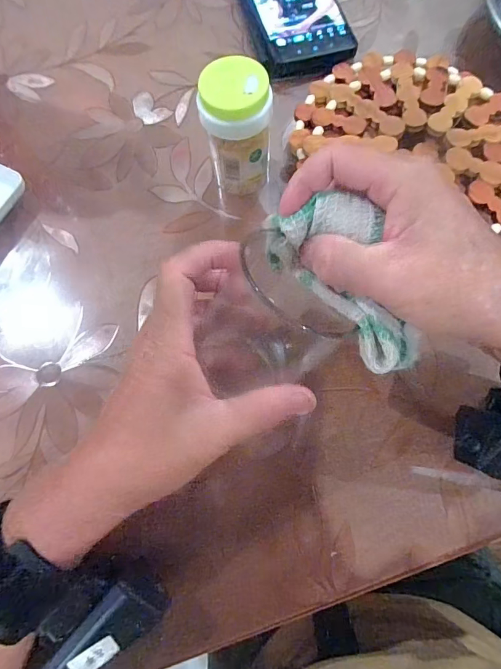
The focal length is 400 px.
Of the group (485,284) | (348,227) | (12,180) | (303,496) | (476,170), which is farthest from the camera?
(12,180)

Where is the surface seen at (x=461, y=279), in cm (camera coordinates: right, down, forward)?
(8.6, -2.3, 16.2)

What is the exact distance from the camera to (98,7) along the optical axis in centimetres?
38.4

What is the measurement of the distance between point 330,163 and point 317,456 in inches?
6.69

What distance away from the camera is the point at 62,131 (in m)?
0.338

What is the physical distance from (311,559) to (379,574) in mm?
39

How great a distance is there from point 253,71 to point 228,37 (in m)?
0.171

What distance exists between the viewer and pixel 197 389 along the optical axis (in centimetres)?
19.2

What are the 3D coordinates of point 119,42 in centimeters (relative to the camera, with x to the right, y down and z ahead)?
(-12.3, -27.3, 37.1)

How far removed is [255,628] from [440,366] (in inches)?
7.71

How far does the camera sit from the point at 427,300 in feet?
0.544

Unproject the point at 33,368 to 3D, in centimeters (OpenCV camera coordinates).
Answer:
(-15.2, 2.4, 27.7)

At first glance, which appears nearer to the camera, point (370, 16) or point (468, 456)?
point (468, 456)

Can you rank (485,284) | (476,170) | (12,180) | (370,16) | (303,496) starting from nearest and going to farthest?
1. (485,284)
2. (303,496)
3. (476,170)
4. (12,180)
5. (370,16)

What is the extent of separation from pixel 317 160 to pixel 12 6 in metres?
0.417

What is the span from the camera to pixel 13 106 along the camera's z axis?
1.144 ft

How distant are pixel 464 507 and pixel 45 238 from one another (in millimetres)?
347

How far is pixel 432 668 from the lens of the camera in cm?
25.7

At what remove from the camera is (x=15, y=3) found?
1.297ft

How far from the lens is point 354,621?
1.123 feet

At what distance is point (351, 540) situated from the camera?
23.6 cm

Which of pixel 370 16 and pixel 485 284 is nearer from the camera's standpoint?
pixel 485 284
